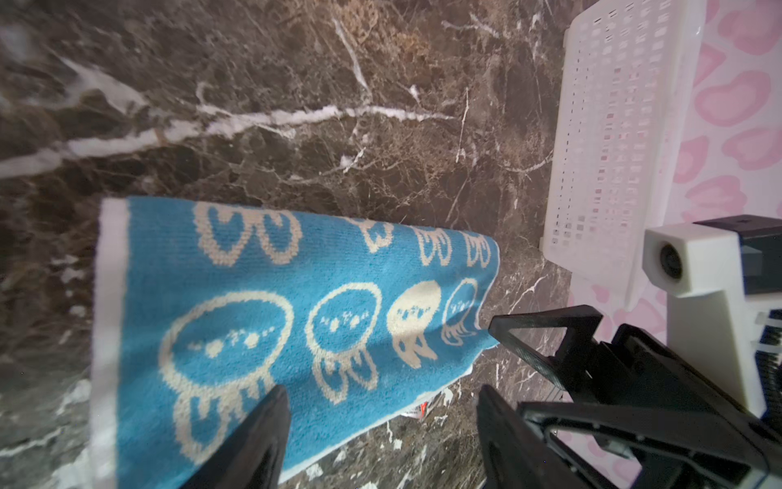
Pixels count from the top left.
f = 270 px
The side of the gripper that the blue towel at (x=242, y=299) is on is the left.
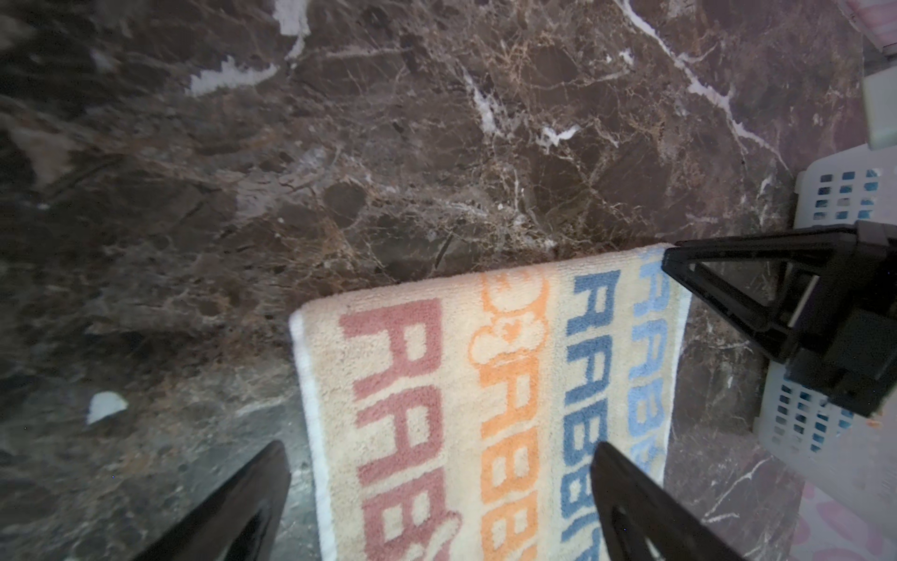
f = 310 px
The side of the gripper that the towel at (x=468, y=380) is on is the right.
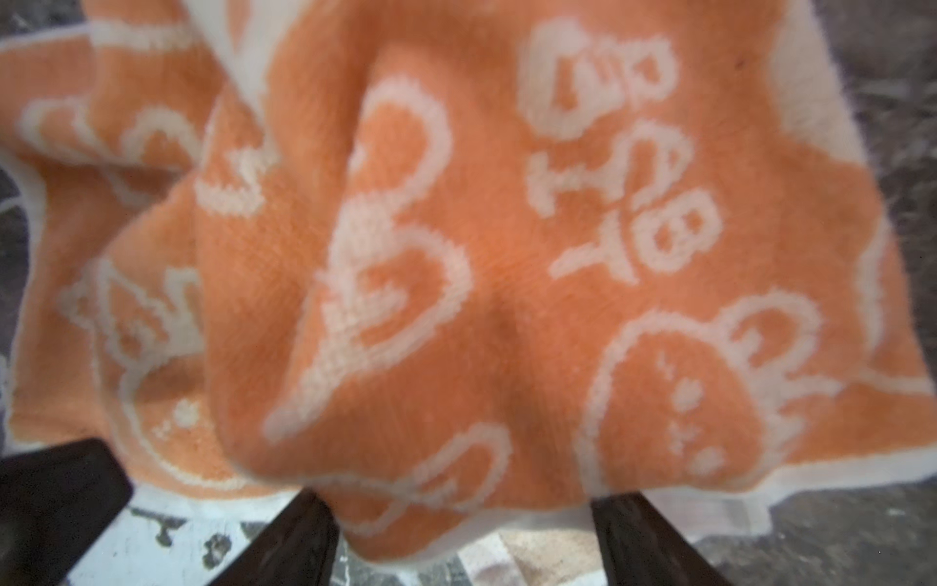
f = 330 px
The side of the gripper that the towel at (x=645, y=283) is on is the right.
